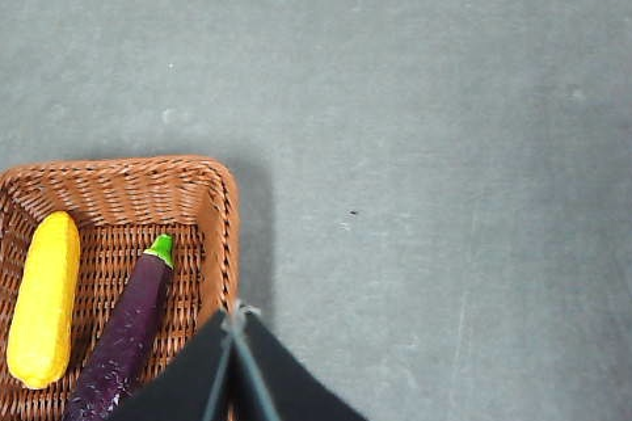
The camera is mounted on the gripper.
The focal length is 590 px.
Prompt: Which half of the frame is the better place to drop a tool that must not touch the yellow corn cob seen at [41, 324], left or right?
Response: right

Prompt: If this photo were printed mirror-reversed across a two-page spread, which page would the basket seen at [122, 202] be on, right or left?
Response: right

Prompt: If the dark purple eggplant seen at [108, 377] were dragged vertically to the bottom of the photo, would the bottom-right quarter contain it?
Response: no

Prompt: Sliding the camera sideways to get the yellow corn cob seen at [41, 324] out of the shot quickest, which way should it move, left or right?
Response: right

